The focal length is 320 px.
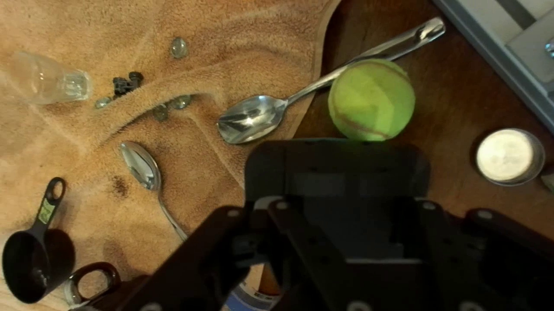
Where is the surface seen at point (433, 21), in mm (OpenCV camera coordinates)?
(123, -108, 253)

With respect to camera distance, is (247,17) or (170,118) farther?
(170,118)

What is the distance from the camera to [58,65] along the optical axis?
33.3 centimetres

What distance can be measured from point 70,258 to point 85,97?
0.20 metres

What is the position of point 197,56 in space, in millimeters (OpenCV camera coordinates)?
(-81, -99, 315)

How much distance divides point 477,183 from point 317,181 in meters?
0.18

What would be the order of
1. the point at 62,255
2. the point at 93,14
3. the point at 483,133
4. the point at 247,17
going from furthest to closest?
the point at 62,255 → the point at 93,14 → the point at 247,17 → the point at 483,133

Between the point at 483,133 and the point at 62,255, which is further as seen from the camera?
the point at 62,255

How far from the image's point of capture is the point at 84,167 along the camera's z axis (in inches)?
14.10

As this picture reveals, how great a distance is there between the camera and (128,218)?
0.37 m

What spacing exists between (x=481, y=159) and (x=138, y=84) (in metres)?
0.33

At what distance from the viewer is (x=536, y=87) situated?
0.21 metres

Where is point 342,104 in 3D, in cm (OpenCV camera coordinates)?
(4.4, -3.7, 22.1)

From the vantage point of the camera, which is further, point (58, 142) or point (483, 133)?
point (58, 142)

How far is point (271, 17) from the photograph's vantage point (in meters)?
0.29

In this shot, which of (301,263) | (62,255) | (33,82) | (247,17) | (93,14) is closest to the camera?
(301,263)

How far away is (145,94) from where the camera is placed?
31.1 centimetres

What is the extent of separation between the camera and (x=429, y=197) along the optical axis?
27.2cm

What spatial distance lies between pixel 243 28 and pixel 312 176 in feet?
0.69

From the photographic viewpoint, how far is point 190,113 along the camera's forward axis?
321mm

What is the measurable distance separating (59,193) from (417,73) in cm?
39.5

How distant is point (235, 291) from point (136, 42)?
27.6cm

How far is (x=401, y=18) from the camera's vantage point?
26.8cm
